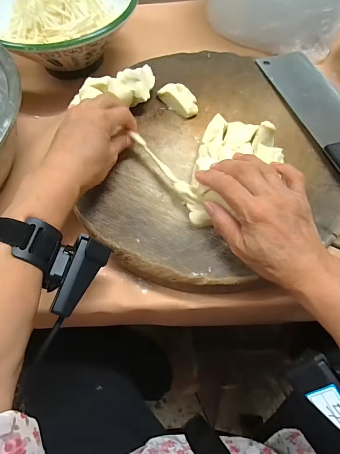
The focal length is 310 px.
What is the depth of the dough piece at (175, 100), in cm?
40.6
